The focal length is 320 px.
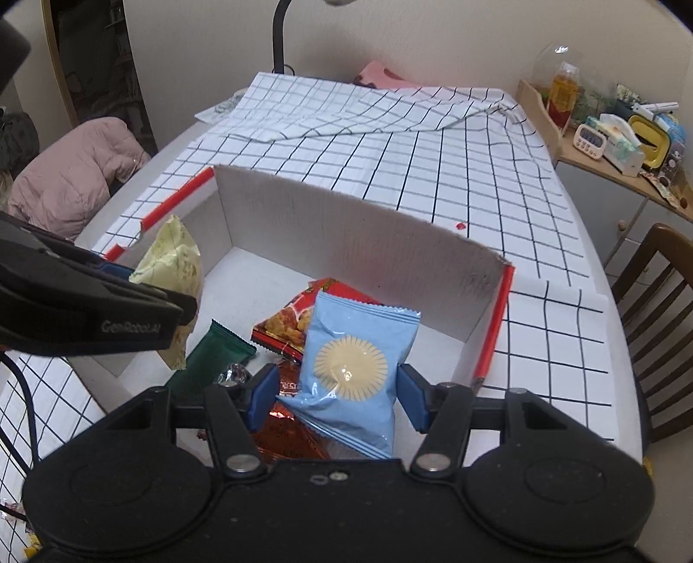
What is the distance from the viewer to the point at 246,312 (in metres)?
0.31

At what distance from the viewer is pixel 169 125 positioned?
0.98 metres

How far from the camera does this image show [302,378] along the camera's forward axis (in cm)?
14.3

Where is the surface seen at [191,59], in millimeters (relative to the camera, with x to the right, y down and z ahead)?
(-488, -770, 761)

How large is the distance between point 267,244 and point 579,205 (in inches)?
26.80

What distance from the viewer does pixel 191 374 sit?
0.825ft

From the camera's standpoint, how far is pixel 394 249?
25.3 centimetres

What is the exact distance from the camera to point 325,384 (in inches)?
5.37

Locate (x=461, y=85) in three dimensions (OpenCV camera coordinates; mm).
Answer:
(337, -588, 720)

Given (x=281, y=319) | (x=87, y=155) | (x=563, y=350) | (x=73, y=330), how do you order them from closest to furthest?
1. (x=73, y=330)
2. (x=281, y=319)
3. (x=563, y=350)
4. (x=87, y=155)

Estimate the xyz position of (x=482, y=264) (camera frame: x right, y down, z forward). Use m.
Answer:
(0.103, -0.022, 0.217)

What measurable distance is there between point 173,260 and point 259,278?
0.16 meters

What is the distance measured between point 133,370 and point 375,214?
0.870ft

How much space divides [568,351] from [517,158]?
0.41m

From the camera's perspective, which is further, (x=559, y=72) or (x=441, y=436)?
(x=559, y=72)

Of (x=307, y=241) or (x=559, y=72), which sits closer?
(x=307, y=241)

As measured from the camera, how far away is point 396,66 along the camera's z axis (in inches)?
28.56

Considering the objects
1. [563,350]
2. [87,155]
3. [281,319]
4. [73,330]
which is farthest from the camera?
[87,155]

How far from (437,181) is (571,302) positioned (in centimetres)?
26.2

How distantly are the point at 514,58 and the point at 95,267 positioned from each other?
3.229 ft

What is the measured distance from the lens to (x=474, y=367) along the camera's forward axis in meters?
0.17

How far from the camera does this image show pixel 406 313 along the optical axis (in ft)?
0.55
